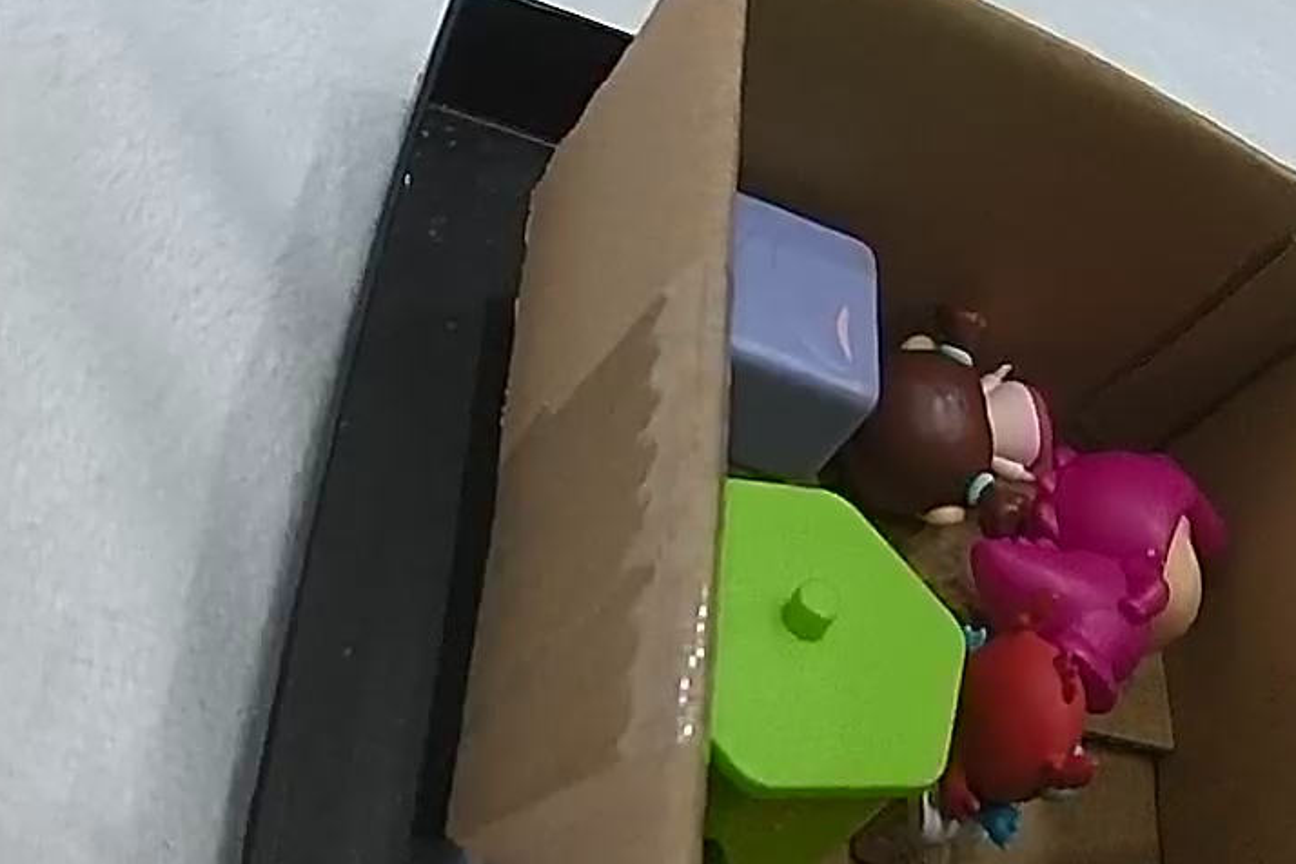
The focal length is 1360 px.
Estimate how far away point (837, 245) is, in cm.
22.5
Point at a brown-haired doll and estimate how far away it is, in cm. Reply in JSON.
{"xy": [953, 422], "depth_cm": 24.3}
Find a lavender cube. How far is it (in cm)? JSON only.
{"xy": [799, 358], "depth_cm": 21.1}
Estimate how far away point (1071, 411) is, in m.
0.274
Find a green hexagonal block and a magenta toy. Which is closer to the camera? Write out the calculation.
Green hexagonal block: at (826, 639), depth ≈ 18.4 cm
Magenta toy: at (1099, 549), depth ≈ 24.1 cm
Comparison: 18.4 < 24.1
Closer: green hexagonal block
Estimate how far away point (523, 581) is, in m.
0.177
